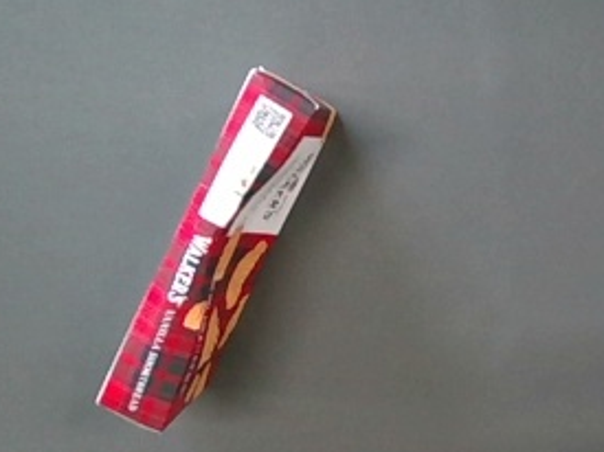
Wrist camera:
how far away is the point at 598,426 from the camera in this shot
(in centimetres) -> 54.1 cm
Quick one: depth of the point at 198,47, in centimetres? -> 56.4 cm
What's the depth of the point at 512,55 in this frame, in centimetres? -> 53.5 cm
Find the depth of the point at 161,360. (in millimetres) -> 485 mm
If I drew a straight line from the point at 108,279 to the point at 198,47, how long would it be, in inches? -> 6.3 in
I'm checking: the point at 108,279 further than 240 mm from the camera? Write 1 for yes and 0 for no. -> 1
